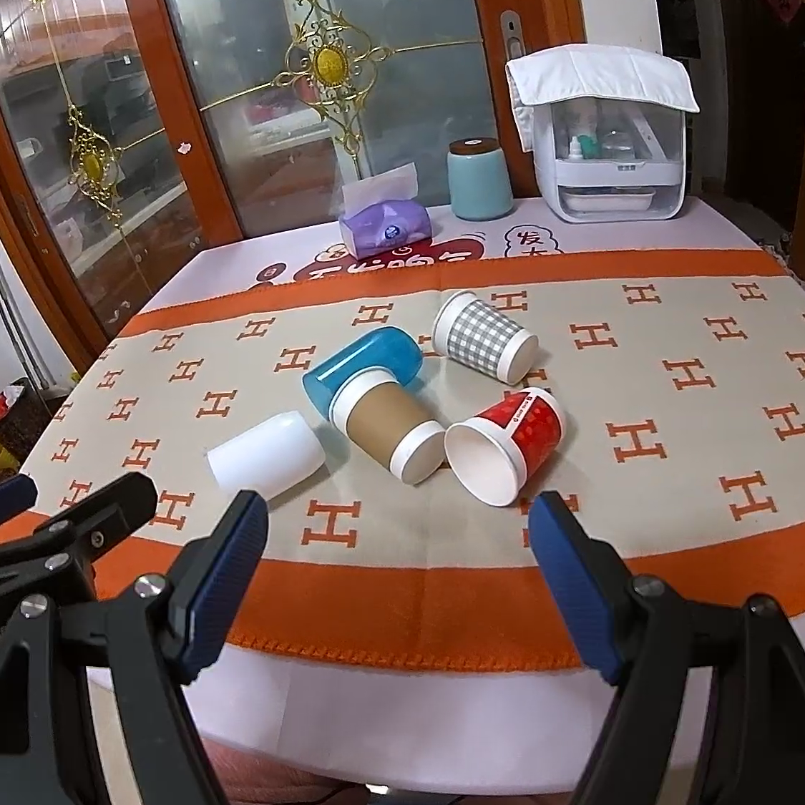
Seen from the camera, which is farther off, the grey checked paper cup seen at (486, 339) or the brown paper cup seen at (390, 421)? the grey checked paper cup
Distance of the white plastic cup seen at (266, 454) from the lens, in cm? 34.5 cm
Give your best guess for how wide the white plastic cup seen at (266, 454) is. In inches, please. 2.4 in
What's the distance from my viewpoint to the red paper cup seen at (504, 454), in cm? 28.2 cm
